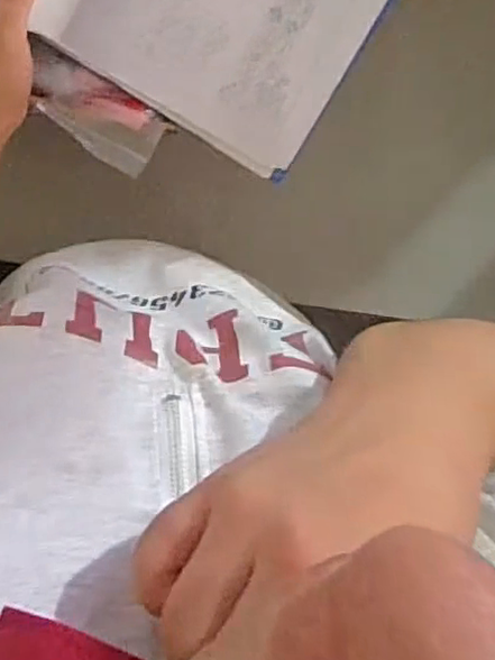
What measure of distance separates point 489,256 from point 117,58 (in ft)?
1.481

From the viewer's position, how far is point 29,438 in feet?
0.915

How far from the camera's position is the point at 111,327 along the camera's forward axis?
338 millimetres

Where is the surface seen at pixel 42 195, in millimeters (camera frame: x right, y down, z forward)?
(-183, -119, 574)

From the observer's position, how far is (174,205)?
2.045 ft

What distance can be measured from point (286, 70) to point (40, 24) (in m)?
0.184

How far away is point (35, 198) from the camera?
0.572 metres

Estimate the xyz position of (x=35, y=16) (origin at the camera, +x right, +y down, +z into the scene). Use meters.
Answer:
(-0.145, -0.215, 0.426)

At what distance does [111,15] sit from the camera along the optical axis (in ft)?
1.535

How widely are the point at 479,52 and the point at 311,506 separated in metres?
0.606

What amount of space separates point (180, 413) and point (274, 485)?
9.9 cm

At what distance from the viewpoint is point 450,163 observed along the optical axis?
0.718m

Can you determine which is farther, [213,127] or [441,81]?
[441,81]

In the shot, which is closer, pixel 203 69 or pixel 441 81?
pixel 203 69

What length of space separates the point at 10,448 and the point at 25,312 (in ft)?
0.276

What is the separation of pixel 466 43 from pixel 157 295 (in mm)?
445

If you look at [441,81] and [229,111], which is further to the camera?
[441,81]

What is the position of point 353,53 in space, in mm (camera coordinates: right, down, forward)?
(78, -208, 500)

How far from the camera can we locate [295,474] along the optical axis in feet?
0.736

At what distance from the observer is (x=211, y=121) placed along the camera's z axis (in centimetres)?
49.3

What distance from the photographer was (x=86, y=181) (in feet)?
1.918
